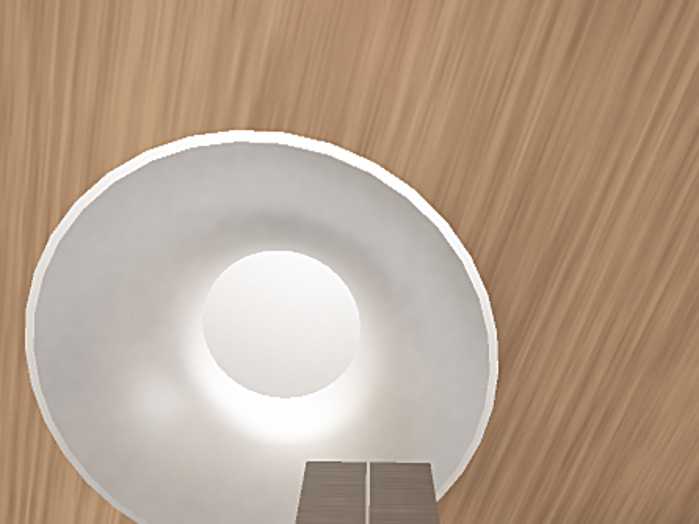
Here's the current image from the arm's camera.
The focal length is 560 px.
jaw alignment to point column 554, row 96: right: 7.0 cm / up: 8.4 cm
jaw alignment to point column 7, row 258: left: 15.5 cm / up: 2.0 cm
jaw alignment to point column 348, row 189: left: 0.8 cm / up: 5.4 cm
the bowl at column 254, row 334 sideways correction: left: 5.0 cm
end effector approach offset of the bowl at column 254, row 334: 12.4 cm
